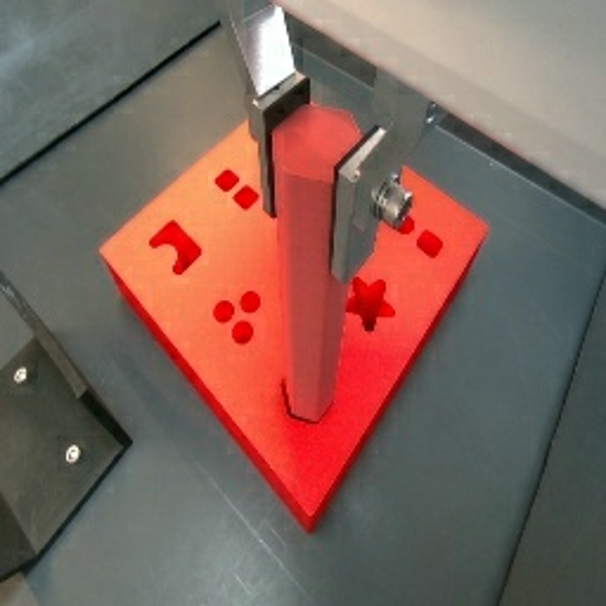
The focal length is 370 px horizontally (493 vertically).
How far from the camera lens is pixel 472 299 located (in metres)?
0.336

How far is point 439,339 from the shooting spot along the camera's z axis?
1.046ft

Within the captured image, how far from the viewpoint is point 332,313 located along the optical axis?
16.5cm

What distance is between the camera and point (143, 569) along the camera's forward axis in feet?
0.802

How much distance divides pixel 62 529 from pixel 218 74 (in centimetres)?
42.1

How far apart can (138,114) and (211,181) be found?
19.4 centimetres

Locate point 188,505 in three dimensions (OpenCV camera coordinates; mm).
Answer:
(-77, 108, 262)

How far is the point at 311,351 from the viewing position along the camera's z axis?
17.9 centimetres

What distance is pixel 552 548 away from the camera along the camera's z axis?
0.748 ft

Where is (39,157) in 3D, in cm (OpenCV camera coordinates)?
(-29.5, -12.5, 42.0)

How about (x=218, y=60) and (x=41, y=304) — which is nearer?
(x=41, y=304)

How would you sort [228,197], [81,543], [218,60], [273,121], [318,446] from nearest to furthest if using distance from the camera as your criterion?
[273,121]
[318,446]
[81,543]
[228,197]
[218,60]

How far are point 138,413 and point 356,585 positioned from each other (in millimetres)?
187

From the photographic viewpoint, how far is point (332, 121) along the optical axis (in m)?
0.130

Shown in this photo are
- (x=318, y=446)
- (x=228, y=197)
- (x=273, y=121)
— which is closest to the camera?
(x=273, y=121)

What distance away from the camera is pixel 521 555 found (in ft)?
0.777

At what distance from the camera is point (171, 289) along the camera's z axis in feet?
0.916

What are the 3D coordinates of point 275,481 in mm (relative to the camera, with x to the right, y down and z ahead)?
(-13, 86, 236)

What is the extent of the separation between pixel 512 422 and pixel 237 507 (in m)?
0.216

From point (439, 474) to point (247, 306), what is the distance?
171 mm

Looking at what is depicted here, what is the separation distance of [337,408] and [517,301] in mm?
206

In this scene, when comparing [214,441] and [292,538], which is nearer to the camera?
[292,538]

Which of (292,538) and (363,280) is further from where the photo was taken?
(363,280)
